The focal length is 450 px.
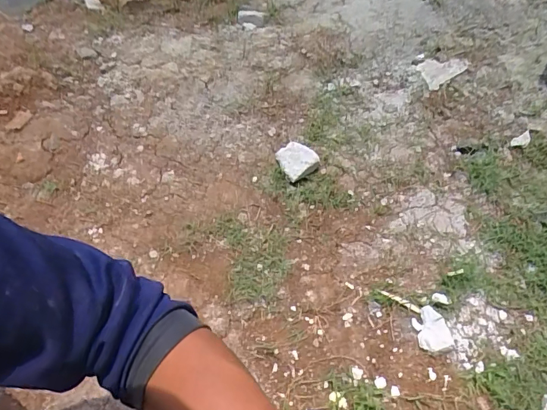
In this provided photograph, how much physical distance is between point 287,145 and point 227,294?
0.33 meters

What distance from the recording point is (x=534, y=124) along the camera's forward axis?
3.042ft

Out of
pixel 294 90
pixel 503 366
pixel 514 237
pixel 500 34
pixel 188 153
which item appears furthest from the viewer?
pixel 500 34

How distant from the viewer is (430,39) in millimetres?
1095

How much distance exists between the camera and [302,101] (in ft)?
3.36

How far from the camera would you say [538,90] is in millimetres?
978

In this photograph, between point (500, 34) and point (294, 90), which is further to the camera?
point (500, 34)

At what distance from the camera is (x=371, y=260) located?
30.44 inches

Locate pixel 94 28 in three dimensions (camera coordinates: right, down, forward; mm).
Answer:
(-474, -470, 1226)

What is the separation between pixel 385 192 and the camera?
851mm

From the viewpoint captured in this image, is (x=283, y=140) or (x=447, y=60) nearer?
(x=283, y=140)

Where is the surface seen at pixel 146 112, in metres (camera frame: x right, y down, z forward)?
(-0.264, -0.193, 0.951)

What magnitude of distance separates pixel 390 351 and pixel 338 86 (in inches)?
24.00

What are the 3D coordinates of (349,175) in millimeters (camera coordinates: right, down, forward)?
(152, -59, 880)

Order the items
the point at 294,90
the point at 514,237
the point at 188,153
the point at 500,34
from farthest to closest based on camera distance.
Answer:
the point at 500,34 > the point at 294,90 > the point at 188,153 > the point at 514,237

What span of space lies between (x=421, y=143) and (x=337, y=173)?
0.616 feet

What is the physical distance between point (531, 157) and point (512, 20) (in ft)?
1.58

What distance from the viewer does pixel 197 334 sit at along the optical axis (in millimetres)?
314

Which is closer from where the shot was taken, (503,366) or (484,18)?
(503,366)

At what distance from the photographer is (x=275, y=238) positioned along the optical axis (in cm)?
80.9

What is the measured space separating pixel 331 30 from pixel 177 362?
41.20 inches

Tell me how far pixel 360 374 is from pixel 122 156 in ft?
1.94

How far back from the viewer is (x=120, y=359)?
30.2cm
